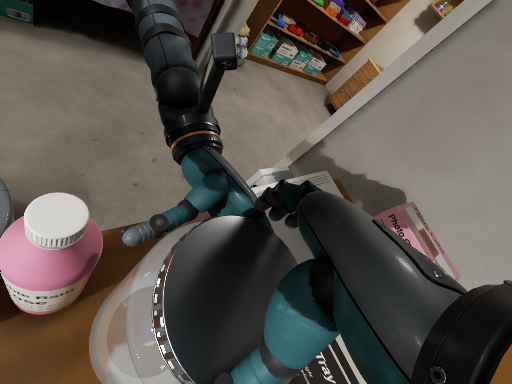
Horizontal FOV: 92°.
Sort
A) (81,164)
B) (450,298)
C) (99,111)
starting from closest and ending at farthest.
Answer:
(450,298) < (81,164) < (99,111)

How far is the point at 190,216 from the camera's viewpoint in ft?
0.779

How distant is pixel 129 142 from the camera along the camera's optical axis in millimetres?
1284

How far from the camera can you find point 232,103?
2030 millimetres

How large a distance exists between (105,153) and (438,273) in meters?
1.364

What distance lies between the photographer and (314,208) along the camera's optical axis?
0.120 metres

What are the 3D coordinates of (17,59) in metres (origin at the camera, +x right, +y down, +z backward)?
(-1.112, -0.618, -1.147)

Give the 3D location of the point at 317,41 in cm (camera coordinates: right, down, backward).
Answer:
(70.8, -173.2, -283.1)

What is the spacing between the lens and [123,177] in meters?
1.173

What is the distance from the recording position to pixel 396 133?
1000 mm

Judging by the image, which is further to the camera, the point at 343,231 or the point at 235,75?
the point at 235,75

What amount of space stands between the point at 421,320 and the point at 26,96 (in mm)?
1545

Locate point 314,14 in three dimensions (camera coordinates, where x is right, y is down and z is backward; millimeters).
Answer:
(681, -2065, -2861)

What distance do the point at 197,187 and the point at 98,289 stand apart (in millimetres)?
194

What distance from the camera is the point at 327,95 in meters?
3.605

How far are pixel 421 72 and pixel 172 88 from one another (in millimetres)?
1009

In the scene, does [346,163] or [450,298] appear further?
[346,163]

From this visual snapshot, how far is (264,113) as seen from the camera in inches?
89.03

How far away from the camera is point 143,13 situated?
0.314m

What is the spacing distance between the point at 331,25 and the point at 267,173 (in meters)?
2.990

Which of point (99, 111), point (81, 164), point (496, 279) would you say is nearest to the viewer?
point (496, 279)

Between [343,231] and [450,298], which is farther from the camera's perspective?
[343,231]

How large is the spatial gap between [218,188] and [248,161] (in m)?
1.557
